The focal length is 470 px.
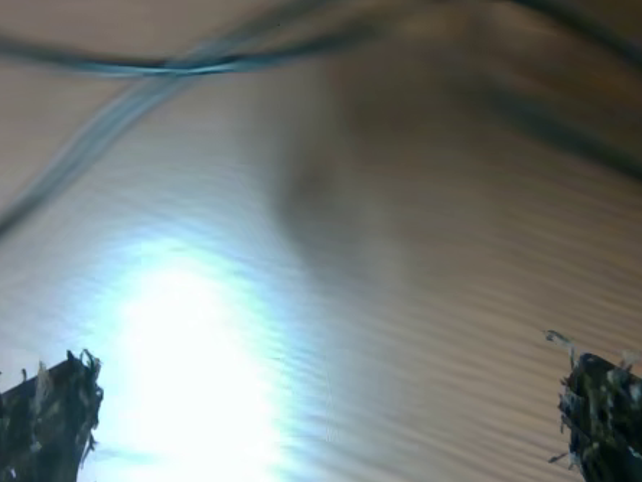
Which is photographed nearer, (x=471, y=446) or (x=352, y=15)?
(x=352, y=15)

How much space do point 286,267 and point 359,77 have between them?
0.237ft

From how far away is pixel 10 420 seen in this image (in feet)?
0.248

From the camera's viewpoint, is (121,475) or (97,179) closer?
(97,179)

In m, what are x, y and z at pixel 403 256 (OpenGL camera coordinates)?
(0.030, -0.006, -0.171)

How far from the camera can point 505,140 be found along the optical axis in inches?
6.40

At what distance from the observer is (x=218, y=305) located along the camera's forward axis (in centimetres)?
17.7

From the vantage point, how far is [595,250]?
168mm

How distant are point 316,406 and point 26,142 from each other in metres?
0.146

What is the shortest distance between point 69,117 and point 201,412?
12.1 cm

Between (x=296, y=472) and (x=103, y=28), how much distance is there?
0.181 m

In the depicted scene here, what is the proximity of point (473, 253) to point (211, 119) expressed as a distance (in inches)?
4.16

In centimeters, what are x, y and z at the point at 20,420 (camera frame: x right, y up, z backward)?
(-4.9, -3.0, -7.7)

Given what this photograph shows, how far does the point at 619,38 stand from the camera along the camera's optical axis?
0.155 metres

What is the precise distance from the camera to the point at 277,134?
0.541ft

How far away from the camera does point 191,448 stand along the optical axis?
0.616 feet

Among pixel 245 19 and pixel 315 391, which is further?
pixel 315 391

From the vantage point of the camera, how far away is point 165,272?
175mm

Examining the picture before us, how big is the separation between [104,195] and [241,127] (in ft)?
0.186

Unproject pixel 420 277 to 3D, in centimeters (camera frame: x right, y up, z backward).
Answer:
(3.7, -1.3, -17.2)

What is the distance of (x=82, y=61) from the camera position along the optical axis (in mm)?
163
